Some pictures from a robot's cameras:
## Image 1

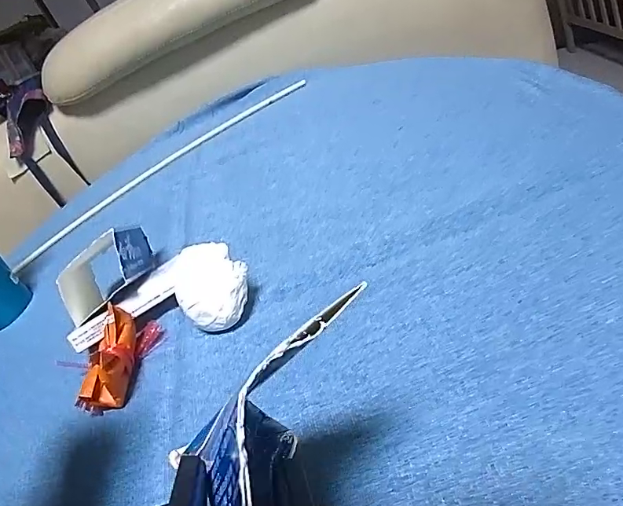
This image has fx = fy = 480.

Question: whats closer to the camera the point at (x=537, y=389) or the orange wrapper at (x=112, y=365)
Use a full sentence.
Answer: Comparing the point at (x=537, y=389) and the orange wrapper at (x=112, y=365), the smaller distance from the camera belongs to the point at (x=537, y=389).

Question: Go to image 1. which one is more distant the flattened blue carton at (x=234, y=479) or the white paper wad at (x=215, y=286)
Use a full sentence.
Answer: Between the flattened blue carton at (x=234, y=479) and the white paper wad at (x=215, y=286), the object deeper in the scene is the white paper wad.

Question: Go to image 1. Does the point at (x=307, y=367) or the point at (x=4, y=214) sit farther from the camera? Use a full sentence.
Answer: Given the point at (x=307, y=367) and the point at (x=4, y=214), the farther one from the lens is the point at (x=4, y=214).

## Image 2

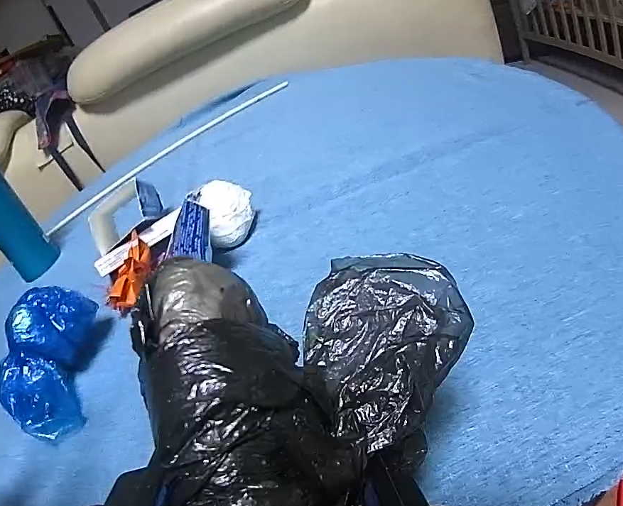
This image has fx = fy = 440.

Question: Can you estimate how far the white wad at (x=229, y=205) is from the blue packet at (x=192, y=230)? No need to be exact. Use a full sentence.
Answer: From the blue packet at (x=192, y=230) to the white wad at (x=229, y=205) it is 48mm.

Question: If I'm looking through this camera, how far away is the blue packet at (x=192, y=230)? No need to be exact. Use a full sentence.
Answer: In camera coordinates, the blue packet at (x=192, y=230) has a depth of 301mm.

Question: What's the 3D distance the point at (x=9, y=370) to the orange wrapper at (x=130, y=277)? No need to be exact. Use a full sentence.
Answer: The direct distance between the point at (x=9, y=370) and the orange wrapper at (x=130, y=277) works out to 120mm.

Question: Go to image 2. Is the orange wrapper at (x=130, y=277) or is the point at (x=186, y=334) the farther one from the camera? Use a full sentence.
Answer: Between the point at (x=186, y=334) and the orange wrapper at (x=130, y=277), the one that lies farther from the camera is the orange wrapper at (x=130, y=277).

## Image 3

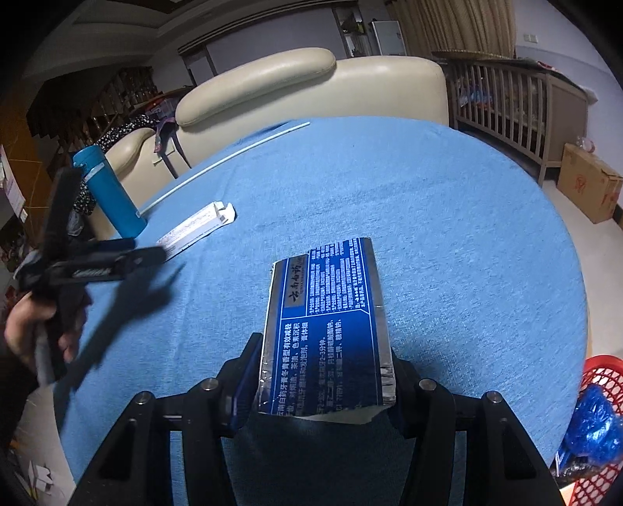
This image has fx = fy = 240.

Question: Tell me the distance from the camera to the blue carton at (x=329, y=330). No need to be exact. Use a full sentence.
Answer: From where the picture was taken, the blue carton at (x=329, y=330) is about 101mm away.

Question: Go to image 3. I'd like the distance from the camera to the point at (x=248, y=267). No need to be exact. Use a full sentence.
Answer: The distance from the camera to the point at (x=248, y=267) is 208mm.

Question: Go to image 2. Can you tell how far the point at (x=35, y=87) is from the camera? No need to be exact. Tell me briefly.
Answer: The point at (x=35, y=87) sits 2804mm from the camera.

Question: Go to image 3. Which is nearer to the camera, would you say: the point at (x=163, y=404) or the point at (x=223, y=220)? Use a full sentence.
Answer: In the depth comparison of the point at (x=163, y=404) and the point at (x=223, y=220), the closer one is the point at (x=163, y=404).

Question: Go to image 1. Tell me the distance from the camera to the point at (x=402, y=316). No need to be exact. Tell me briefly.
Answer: The point at (x=402, y=316) sits 255mm from the camera.

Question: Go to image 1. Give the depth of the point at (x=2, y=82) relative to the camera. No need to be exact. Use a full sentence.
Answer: Along the camera's viewing axis, the point at (x=2, y=82) is 2654mm out.

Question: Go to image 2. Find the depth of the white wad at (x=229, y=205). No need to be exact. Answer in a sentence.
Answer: The camera's distance to the white wad at (x=229, y=205) comes out to 340mm.

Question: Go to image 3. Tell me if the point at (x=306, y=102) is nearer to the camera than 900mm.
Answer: Yes.

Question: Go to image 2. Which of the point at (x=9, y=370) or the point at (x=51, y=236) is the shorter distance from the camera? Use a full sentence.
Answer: Of the two, the point at (x=9, y=370) and the point at (x=51, y=236), the one nearest the camera is the point at (x=9, y=370).

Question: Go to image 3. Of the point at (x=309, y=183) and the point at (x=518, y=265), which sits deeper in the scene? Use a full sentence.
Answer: Comparing how far the point at (x=309, y=183) and the point at (x=518, y=265) are from the camera, the farther is the point at (x=309, y=183).

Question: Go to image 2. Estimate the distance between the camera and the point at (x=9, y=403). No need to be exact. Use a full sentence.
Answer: The picture puts the point at (x=9, y=403) at a depth of 232mm.

